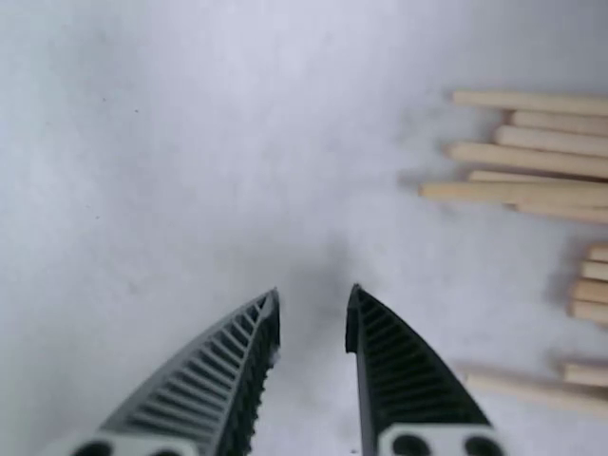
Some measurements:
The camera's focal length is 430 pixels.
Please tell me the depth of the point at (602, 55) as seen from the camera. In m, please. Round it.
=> 0.13
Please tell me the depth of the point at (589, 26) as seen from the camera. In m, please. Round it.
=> 0.14
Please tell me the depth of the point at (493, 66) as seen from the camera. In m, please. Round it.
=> 0.14
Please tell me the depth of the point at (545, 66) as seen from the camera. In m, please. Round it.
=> 0.14
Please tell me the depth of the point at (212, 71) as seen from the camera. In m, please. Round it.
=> 0.17
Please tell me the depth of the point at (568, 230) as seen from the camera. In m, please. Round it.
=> 0.14
